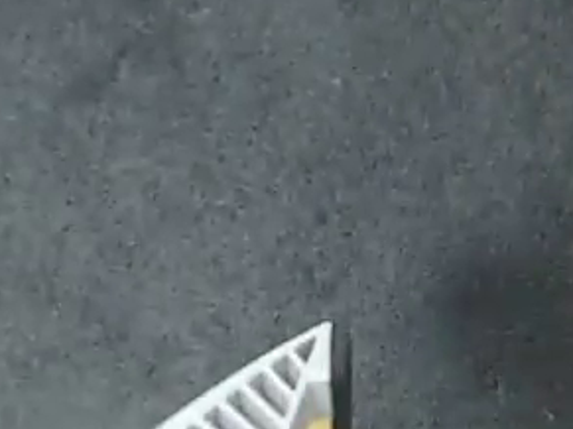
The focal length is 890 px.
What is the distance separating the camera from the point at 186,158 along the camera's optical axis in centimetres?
15.2

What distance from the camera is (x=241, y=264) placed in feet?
0.50

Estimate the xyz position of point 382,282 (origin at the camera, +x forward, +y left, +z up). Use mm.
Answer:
(147, -16, -11)

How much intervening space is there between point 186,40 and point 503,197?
0.06 metres

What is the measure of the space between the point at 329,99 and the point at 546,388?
59mm

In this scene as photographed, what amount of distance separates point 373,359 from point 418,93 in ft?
0.15

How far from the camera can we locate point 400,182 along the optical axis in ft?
0.47

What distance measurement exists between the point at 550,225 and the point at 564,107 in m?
0.02

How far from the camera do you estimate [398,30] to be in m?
0.14

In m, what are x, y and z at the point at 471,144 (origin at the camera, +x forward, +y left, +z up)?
(0.142, -0.030, 0.011)

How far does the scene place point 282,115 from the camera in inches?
5.82

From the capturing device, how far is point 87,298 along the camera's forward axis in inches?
6.23

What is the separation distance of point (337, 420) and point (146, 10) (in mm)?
75

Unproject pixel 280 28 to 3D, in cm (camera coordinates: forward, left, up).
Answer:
(14.6, 0.1, 3.0)

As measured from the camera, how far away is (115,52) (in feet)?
0.50

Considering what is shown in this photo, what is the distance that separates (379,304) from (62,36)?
6.9 cm

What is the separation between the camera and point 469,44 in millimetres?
140

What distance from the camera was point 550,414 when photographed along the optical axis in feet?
0.47
